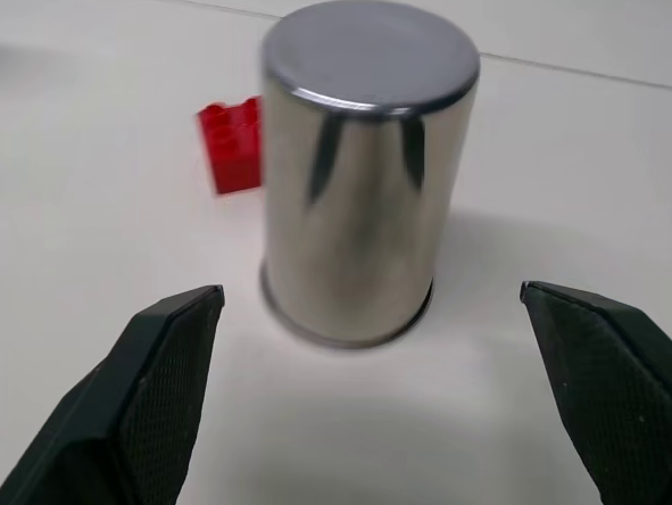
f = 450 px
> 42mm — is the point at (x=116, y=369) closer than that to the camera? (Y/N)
N
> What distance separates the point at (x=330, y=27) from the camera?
Approximately 105mm.
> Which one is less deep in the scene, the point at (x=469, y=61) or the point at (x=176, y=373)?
The point at (x=176, y=373) is in front.
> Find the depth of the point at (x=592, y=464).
I'd estimate 76mm.
